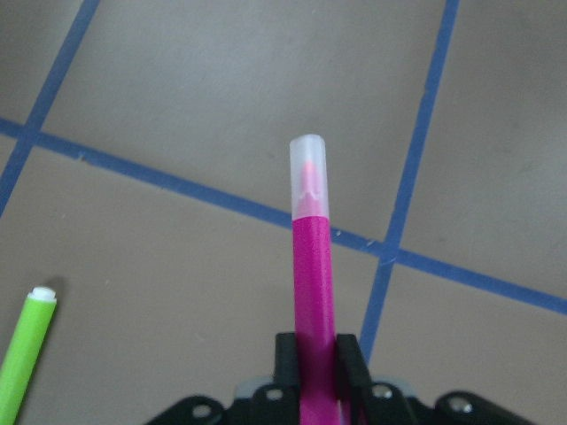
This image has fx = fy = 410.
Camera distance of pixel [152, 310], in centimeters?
About 25 cm
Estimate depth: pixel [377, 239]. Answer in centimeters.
About 27 cm
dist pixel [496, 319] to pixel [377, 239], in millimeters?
About 92 mm
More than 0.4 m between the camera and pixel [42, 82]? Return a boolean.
False
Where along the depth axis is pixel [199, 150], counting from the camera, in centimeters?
About 27 cm
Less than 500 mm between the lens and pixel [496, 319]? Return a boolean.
True
